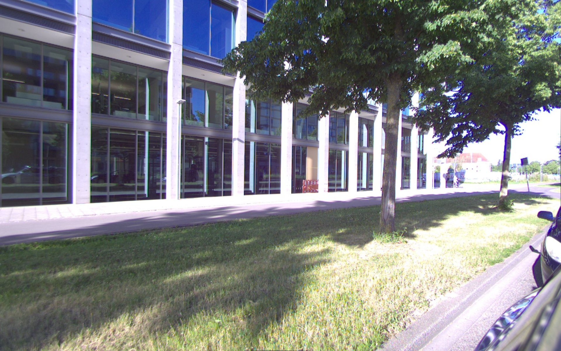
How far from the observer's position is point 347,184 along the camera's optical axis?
94.1 ft

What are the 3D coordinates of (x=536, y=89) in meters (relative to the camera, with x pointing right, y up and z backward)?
(9.76, 2.97, -10.90)

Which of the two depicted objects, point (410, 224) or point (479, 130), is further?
point (479, 130)

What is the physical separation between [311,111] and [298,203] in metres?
6.00

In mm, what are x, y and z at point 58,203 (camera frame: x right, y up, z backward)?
(-9595, -1318, -12738)

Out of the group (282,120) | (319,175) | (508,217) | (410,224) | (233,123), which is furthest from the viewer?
(319,175)

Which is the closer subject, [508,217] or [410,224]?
[410,224]

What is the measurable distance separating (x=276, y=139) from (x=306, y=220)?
39.9ft

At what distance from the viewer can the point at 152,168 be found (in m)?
16.7

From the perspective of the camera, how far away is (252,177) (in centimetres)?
2163

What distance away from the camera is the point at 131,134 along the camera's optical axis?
25.0 m

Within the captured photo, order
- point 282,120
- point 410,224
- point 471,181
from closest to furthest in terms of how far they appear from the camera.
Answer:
point 410,224 < point 282,120 < point 471,181

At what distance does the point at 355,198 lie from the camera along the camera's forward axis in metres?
16.8

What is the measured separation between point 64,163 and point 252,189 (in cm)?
1166

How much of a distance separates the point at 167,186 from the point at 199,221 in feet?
20.7

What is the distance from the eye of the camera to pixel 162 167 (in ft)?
51.0

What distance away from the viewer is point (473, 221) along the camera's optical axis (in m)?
8.52

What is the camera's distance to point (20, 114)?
11738 millimetres

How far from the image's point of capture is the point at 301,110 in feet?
28.8

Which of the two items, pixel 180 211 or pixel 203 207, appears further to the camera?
pixel 203 207

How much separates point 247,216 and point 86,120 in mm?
7779

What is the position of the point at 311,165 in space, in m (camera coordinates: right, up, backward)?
(2.77, 0.53, -23.11)

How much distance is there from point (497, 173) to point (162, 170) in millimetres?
61374
